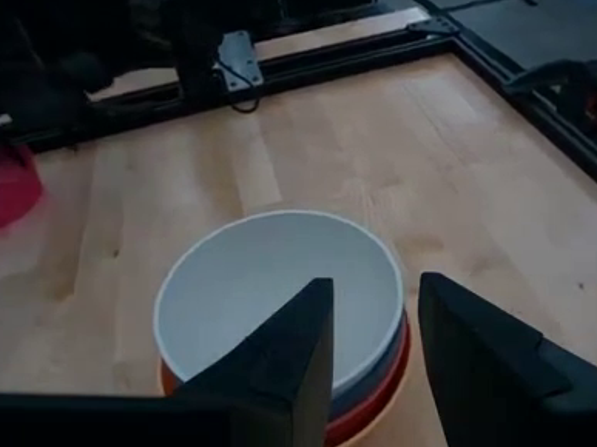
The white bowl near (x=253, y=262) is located 25 cm from the end effector's fingertips.
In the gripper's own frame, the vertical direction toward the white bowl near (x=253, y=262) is down.
